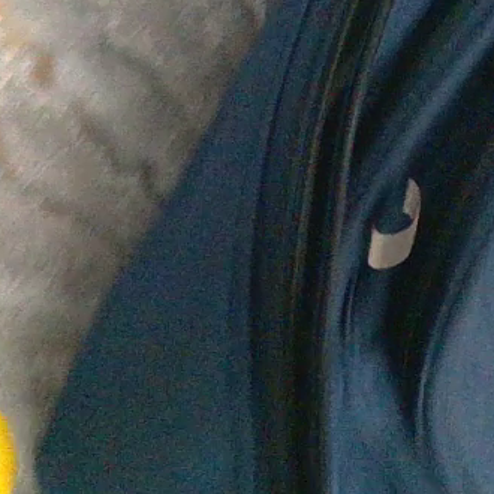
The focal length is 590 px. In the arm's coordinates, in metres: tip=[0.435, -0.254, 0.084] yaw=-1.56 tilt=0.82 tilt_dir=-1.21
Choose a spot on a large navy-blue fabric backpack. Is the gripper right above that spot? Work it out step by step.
Large navy-blue fabric backpack: pixel (383, 208)
Where the gripper would land: (208, 396)
Offset right in the picture ≈ 0.037 m
Offset up in the picture ≈ 0.033 m
Picture right, in the arm's axes = (cos(yaw), sin(yaw)) = (cos(-1.56), sin(-1.56)) = (0.011, -1.000)
Picture up, in the arm's axes = (-sin(yaw), cos(yaw)) = (1.000, 0.011)
Move = offset right · picture right + offset up · picture up = 0.037 · (0.011, -1.000) + 0.033 · (1.000, 0.011) = (0.033, -0.037) m
Target = tip + move = (0.435, -0.254) + (0.033, -0.037) = (0.468, -0.291) m
Distance to move = √(0.033² + (-0.037)²) = 0.050 m
Lined up (within 0.02 m)? 0.050 ≥ 0.02, so no
